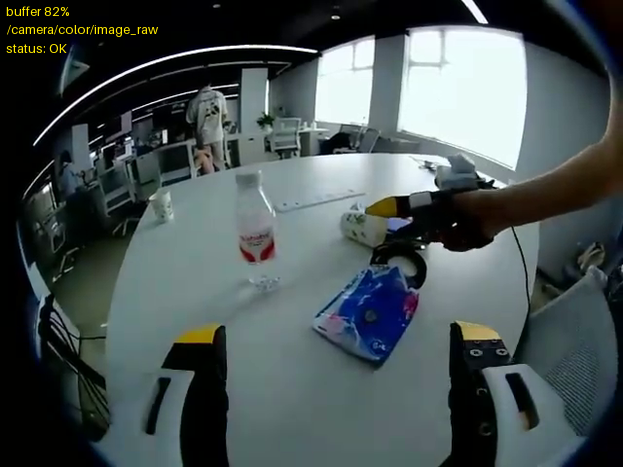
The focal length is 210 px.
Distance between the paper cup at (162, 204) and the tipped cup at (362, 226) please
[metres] 0.538
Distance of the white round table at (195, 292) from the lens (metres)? 0.275
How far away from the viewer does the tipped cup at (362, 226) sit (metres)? 0.379
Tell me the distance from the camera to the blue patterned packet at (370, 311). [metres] 0.245
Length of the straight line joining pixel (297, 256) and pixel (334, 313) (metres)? 0.144
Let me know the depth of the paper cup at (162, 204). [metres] 0.425
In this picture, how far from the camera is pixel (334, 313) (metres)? 0.261
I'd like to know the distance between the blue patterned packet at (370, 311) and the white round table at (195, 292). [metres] 0.273
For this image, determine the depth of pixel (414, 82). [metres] 2.027
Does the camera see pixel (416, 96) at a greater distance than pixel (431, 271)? yes
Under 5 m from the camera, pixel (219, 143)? yes
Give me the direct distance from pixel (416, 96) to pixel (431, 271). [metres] 2.834
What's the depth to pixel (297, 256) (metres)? 0.370
